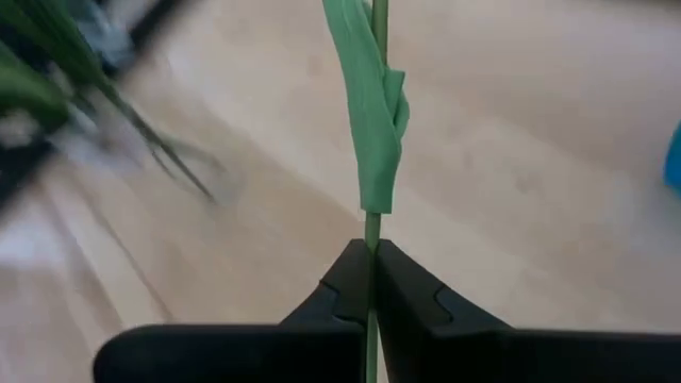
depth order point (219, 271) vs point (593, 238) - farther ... point (219, 271)
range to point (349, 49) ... 93 millimeters
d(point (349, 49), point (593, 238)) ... 236 millimeters
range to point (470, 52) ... 322 millimeters
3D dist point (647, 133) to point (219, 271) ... 370 millimeters
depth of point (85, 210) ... 430 millimeters
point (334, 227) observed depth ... 307 millimeters
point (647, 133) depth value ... 249 millimeters
